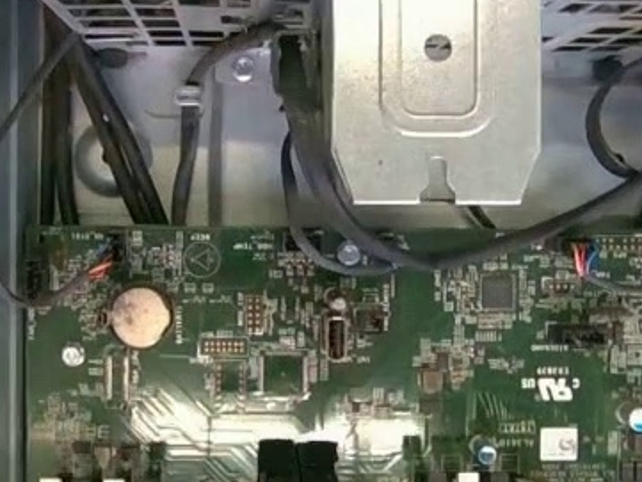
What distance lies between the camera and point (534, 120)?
164mm

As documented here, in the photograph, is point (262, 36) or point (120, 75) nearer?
point (262, 36)

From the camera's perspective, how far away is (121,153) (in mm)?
243

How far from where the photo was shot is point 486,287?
25.1cm

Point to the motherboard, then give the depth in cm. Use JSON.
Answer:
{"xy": [278, 331], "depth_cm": 24.4}

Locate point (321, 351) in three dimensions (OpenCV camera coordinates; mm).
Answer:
(0, 38, 246)

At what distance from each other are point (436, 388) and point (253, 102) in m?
0.12

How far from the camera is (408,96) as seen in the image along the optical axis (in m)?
0.16

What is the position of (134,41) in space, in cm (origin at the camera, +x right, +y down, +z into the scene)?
(-6.3, -6.8, 23.1)

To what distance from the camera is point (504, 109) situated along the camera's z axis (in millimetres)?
163

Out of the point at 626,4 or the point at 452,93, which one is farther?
the point at 626,4

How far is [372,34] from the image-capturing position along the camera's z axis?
0.16 metres

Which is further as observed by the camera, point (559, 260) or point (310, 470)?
point (559, 260)

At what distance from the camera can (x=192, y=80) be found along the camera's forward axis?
0.24 m

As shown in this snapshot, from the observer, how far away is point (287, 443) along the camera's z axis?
151 millimetres

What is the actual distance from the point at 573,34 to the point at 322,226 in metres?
0.10

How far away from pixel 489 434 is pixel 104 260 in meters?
0.14
